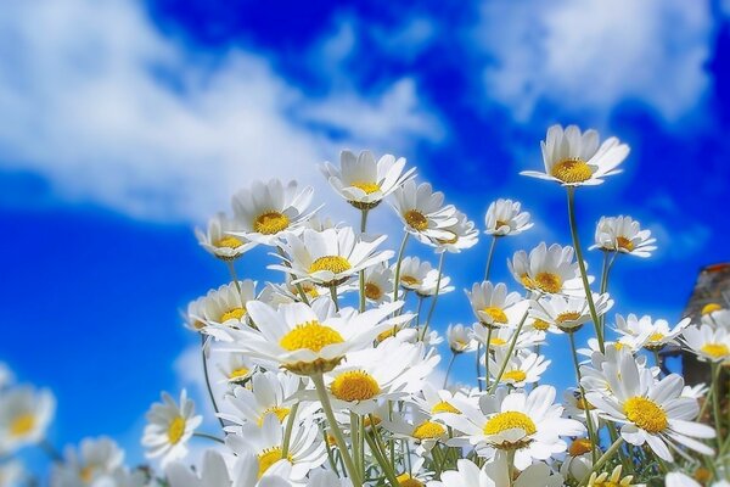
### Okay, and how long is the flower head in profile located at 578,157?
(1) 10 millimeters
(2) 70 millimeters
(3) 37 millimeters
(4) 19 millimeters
3

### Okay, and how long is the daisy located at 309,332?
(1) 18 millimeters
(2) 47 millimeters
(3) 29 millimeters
2

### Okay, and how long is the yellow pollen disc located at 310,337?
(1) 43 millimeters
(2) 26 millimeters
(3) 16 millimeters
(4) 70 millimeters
3

